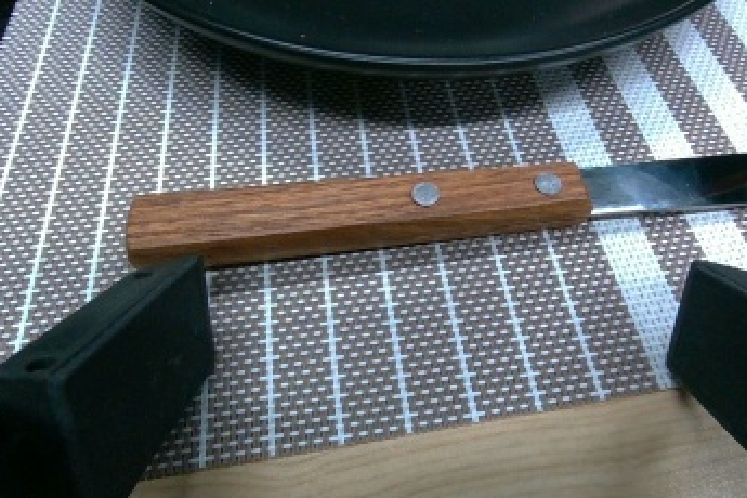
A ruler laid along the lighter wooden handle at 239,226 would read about 9.8 centimetres.
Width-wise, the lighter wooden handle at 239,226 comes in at 1.4 centimetres.
